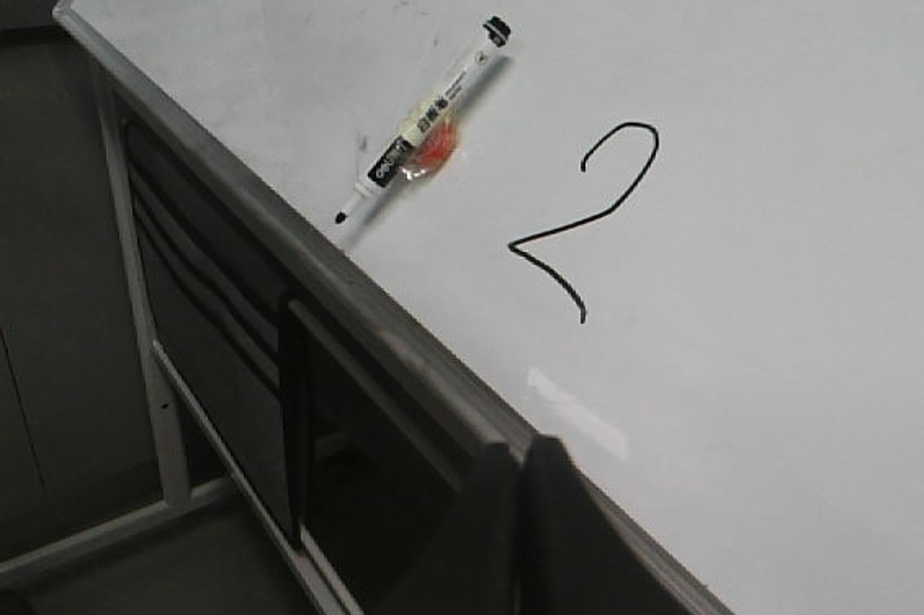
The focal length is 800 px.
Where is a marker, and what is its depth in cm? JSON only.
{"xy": [430, 112], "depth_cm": 41.7}
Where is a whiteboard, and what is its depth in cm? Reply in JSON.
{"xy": [797, 380], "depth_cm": 28.6}
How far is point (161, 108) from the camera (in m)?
0.612
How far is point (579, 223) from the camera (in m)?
0.364
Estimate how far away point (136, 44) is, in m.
0.684
